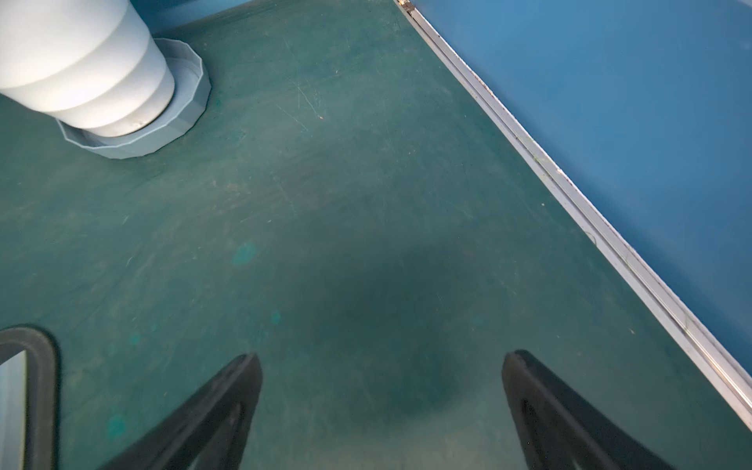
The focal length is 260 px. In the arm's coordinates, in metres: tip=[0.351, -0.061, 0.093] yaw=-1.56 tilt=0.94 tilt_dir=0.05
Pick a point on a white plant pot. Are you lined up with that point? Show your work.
White plant pot: at (81, 61)
Going straight down, the gripper lands at: (387, 380)
Offset right in the image ~ -0.209 m
Offset up in the image ~ 0.179 m
Image right, in the arm's axes = (cos(yaw), sin(yaw)) = (cos(-1.56), sin(-1.56)) = (0.011, -1.000)
Image up, in the arm's axes = (-sin(yaw), cos(yaw)) = (1.000, 0.011)
Move = offset right * image right + offset up * image up = -0.209 * (0.011, -1.000) + 0.179 * (1.000, 0.011) = (0.177, 0.211) m
New position = tip + move = (0.351, -0.061) + (0.177, 0.211) = (0.528, 0.150) m
Distance to move = sqrt(0.177**2 + 0.211**2) = 0.275 m
Lined up (within 0.02 m)? 0.275 >= 0.02, so no
